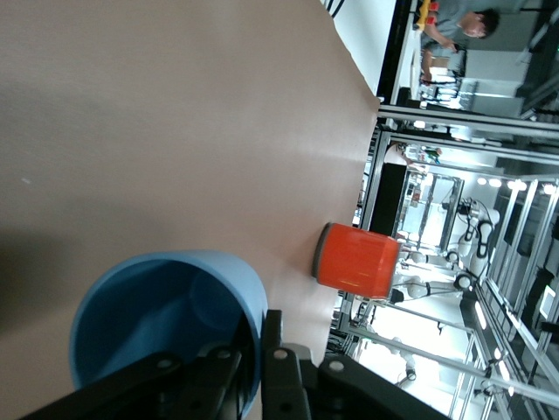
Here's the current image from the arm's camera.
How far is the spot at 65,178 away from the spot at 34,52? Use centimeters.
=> ~7.7cm
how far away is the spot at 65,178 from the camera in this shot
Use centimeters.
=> ~22.5cm
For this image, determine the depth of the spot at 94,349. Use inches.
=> ~5.4in
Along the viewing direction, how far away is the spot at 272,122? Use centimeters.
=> ~49.5cm
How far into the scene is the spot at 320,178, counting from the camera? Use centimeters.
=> ~79.3cm
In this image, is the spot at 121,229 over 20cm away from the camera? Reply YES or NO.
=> YES
